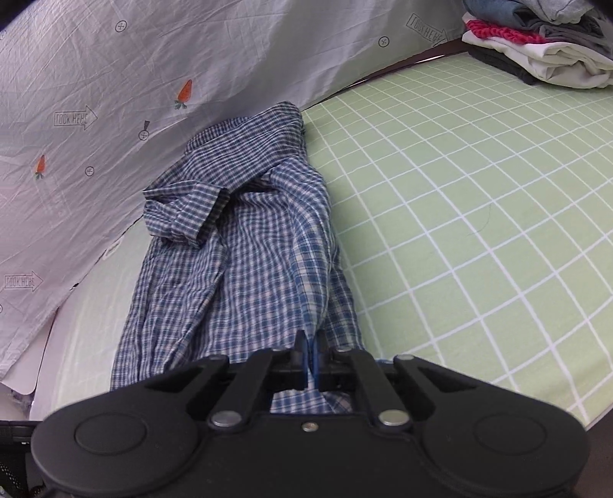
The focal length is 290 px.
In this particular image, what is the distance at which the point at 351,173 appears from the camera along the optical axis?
33.6 cm

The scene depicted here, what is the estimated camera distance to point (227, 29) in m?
0.414

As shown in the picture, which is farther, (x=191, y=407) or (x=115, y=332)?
(x=115, y=332)

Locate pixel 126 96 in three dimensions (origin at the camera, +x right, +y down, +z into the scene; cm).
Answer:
(-41.7, -38.1, 45.7)

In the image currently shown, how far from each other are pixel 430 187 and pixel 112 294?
547mm

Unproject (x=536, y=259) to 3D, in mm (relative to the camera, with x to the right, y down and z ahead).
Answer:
(174, -5, 171)

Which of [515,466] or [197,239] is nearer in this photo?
[515,466]

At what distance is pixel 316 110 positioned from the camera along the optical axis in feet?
1.756

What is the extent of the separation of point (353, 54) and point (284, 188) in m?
0.400

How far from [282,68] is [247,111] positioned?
0.417 feet

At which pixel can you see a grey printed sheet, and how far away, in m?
(115,96), 0.446 m

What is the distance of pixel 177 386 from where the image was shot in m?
0.072

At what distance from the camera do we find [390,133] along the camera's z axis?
362mm

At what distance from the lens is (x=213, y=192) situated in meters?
0.349

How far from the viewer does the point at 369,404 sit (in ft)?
0.201

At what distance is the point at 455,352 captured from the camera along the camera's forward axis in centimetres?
16.5

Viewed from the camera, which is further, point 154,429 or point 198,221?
point 198,221

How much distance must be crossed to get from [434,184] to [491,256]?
0.350 ft
